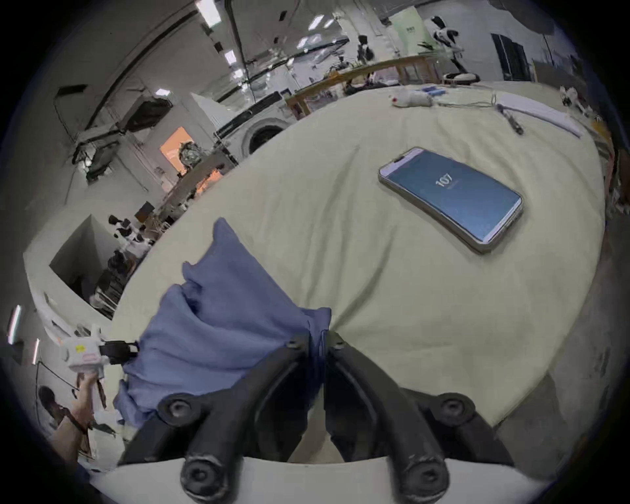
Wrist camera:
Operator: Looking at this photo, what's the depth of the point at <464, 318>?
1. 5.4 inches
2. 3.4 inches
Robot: 2.
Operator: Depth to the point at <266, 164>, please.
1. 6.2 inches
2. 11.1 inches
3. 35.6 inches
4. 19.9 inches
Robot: 4.
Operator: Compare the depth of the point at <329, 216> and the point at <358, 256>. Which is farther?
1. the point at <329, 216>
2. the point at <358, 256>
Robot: 1.
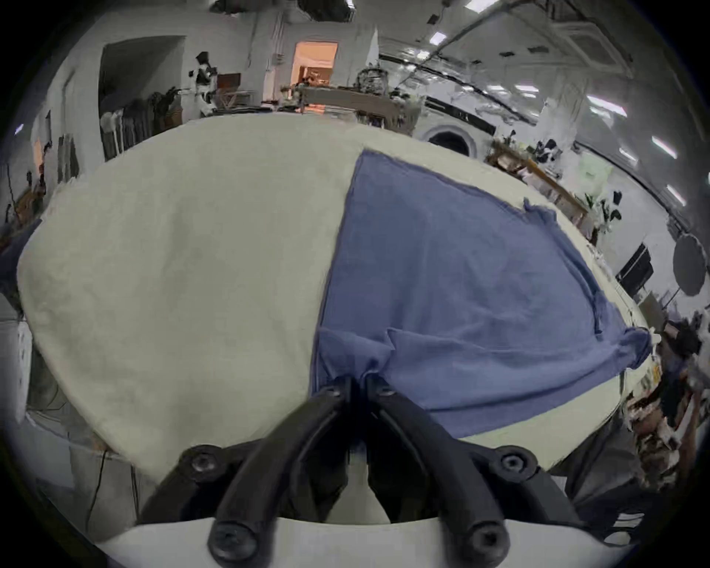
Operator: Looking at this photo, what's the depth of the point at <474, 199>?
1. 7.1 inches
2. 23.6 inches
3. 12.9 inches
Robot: 3.
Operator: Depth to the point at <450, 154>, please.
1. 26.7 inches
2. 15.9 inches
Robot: 1.
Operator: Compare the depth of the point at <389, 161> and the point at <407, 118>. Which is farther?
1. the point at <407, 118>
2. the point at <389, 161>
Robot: 1.
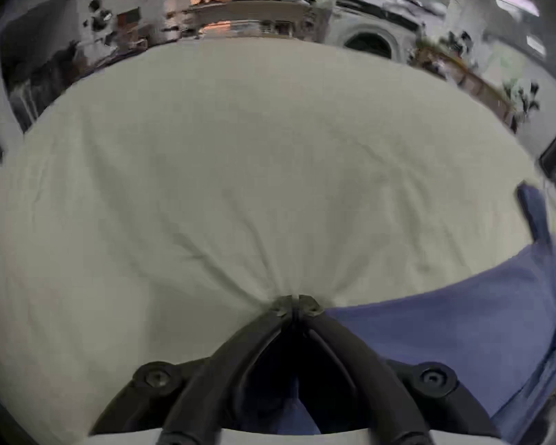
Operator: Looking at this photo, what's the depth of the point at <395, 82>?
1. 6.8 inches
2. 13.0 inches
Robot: 2.
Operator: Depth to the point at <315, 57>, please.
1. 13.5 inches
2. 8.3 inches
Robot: 1.
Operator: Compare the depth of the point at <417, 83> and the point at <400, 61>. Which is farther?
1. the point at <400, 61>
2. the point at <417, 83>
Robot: 1.
